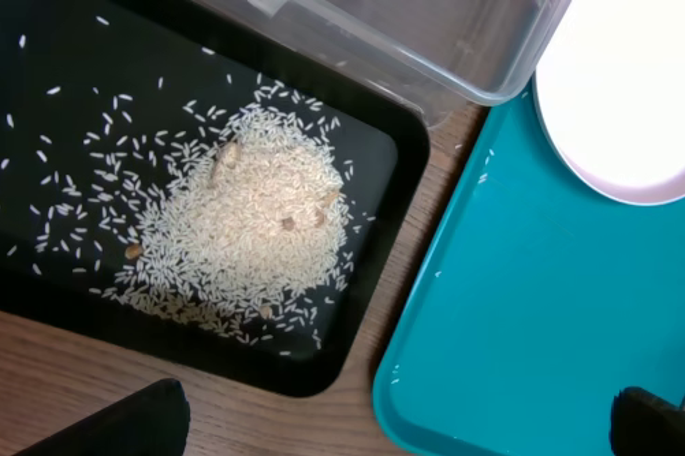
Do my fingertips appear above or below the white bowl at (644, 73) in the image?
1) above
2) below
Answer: 2) below
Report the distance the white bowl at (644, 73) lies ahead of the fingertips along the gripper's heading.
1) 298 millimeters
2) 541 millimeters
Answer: 1) 298 millimeters
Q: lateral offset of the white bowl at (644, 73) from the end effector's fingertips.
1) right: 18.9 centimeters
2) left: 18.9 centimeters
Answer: 1) right: 18.9 centimeters
